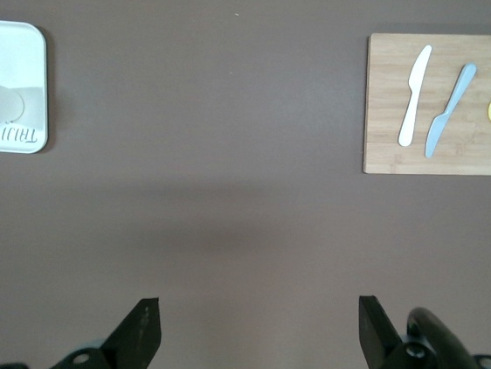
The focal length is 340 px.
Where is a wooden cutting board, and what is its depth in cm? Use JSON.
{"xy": [473, 147], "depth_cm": 59.7}
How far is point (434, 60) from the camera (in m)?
0.579
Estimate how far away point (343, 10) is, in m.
0.578
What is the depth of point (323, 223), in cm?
62.3
